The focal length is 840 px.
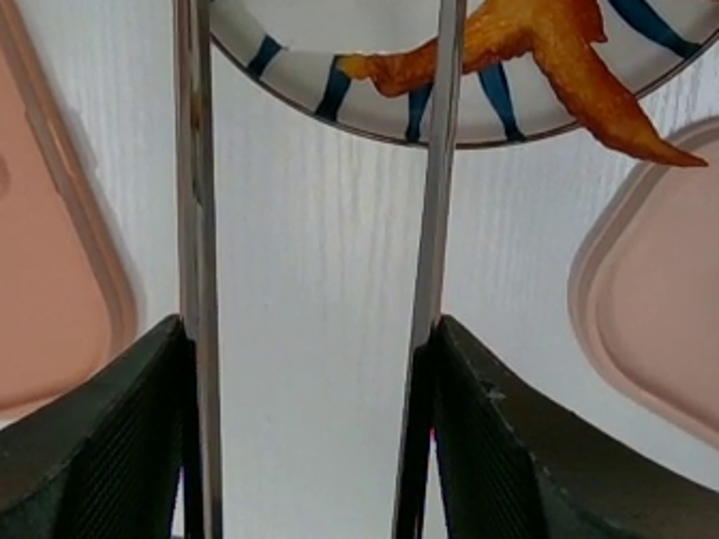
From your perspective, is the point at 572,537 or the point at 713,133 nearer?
the point at 572,537

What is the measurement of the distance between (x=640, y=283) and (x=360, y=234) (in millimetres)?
94

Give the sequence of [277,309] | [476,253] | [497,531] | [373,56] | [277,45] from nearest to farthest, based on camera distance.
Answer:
[497,531] < [373,56] < [277,45] < [476,253] < [277,309]

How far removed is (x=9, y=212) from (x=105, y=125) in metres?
0.050

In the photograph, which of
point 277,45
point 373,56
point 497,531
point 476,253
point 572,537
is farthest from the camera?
point 476,253

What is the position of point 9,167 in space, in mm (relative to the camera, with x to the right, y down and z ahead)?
(-128, -37, 299)

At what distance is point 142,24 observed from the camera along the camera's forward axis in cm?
28.1

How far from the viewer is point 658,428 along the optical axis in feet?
0.964

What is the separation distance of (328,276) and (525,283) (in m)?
0.068

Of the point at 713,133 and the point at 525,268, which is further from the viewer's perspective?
the point at 525,268

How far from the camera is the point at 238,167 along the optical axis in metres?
0.291

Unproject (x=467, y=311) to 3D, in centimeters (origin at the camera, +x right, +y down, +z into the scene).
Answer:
(3.7, 1.4, 29.3)

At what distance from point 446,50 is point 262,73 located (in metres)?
0.061

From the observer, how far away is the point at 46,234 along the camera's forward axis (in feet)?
0.998

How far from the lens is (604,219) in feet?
0.900

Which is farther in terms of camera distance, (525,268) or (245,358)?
(245,358)

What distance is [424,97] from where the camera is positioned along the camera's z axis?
263mm

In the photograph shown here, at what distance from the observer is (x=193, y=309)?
0.308 m

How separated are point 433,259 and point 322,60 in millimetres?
77

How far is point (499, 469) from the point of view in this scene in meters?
0.089

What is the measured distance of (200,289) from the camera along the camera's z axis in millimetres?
307

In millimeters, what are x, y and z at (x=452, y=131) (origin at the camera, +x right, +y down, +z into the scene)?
(29, -43, 260)
